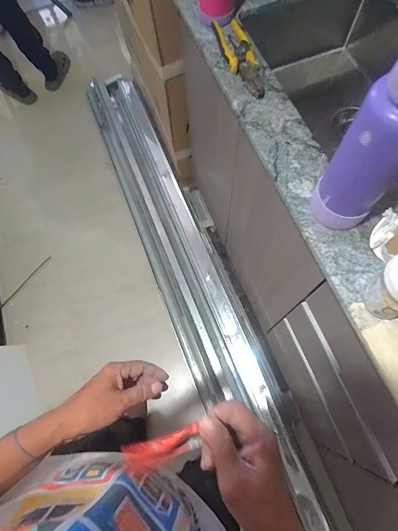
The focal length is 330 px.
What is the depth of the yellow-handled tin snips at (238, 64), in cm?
68.6
